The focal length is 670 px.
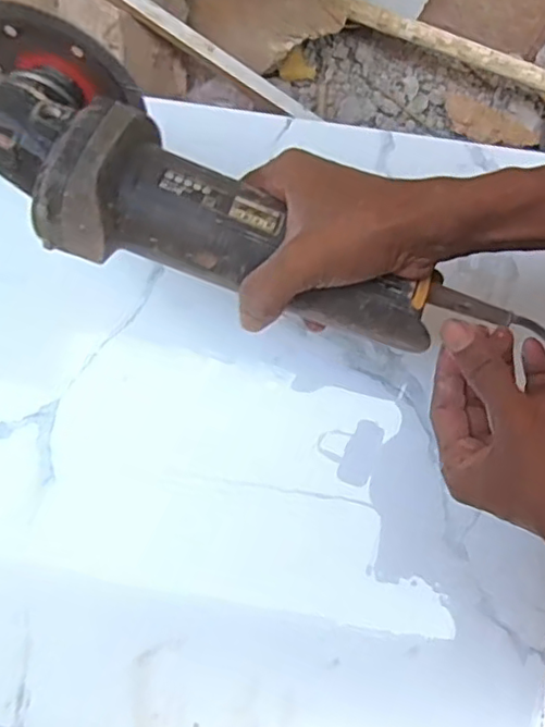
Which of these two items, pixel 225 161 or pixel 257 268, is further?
pixel 225 161

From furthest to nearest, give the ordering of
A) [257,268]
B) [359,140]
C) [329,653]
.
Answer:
[359,140]
[329,653]
[257,268]

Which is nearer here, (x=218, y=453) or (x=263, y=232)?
(x=263, y=232)

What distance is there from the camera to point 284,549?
0.512 meters

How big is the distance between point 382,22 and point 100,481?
0.462m

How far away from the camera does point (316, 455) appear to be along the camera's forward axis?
20.62 inches

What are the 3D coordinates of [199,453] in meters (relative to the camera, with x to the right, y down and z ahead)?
(-0.048, 0.065, 0.532)

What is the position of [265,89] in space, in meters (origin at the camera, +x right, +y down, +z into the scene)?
(-0.001, -0.247, 0.598)

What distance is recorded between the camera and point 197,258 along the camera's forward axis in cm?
36.5

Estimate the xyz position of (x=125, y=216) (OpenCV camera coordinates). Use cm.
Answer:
(-6.9, -7.5, 35.3)

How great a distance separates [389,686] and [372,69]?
0.556m

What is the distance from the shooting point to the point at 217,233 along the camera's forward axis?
1.173 feet

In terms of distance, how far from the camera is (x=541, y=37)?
1.963ft

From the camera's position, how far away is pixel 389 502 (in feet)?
1.667

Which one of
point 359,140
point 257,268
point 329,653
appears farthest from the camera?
point 359,140

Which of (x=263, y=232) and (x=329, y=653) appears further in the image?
(x=329, y=653)

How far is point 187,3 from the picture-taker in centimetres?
61.7

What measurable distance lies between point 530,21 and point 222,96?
11.79 inches

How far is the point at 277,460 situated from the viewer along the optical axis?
0.526 meters

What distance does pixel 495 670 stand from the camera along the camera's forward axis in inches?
18.76

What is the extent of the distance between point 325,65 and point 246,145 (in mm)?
183

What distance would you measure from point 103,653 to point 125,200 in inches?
12.76

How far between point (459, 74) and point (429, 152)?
15.4 centimetres
